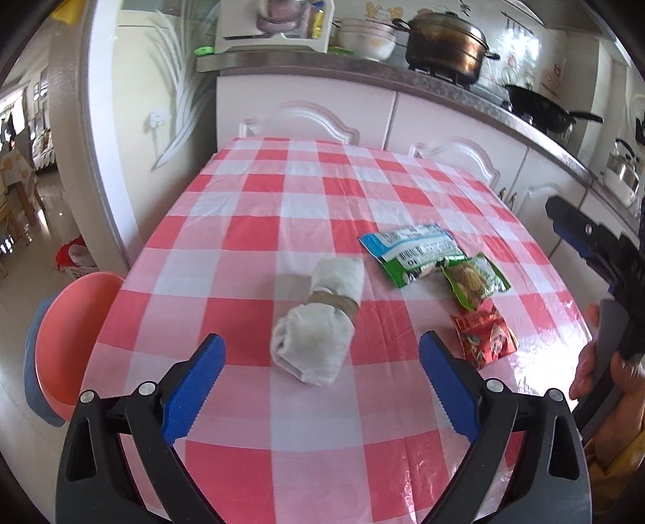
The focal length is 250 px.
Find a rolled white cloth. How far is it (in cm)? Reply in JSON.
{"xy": [319, 323], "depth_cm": 14.3}
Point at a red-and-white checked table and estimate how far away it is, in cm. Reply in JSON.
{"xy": [282, 194], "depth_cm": 30.9}
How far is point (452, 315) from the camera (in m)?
0.186
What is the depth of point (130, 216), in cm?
33.1
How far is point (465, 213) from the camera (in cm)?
34.8
